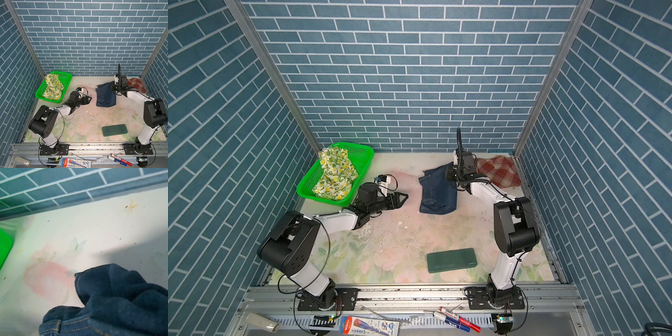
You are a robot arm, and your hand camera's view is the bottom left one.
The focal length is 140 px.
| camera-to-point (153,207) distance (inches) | 10.4 |
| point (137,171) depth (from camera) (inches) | 11.7 |
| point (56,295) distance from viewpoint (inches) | 12.8 |
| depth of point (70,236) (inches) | 14.6 |
